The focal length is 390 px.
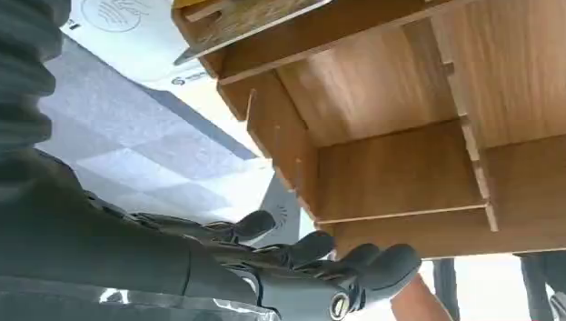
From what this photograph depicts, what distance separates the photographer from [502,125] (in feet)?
0.688

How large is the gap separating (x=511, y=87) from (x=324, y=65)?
9.9 cm

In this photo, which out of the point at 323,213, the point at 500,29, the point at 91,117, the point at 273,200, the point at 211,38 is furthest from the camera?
the point at 91,117

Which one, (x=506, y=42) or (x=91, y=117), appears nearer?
(x=506, y=42)

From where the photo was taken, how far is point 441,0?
13.4 centimetres

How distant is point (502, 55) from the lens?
0.603ft

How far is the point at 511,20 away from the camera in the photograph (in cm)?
17.2

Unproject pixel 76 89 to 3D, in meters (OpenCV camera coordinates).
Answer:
(-0.903, -0.314, 1.797)

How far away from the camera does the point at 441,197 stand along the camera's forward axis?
0.199 m

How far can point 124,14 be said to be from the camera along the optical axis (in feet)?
0.732

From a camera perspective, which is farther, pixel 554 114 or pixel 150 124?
pixel 150 124

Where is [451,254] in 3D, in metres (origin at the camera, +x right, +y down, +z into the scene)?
(0.093, 0.052, 0.211)

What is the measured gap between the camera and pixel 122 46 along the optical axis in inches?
9.75

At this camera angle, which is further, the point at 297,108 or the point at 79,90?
the point at 79,90

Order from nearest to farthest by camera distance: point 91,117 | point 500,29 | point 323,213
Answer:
1. point 500,29
2. point 323,213
3. point 91,117

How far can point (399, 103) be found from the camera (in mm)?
219

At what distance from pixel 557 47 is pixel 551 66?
0.033 feet

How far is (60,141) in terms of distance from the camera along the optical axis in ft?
7.467

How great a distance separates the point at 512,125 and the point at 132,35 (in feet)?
0.740

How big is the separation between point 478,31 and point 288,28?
92mm

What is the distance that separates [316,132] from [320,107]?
0.019 metres

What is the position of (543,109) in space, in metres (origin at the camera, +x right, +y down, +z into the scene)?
(0.139, -0.027, 0.196)

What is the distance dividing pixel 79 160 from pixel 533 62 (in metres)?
2.682
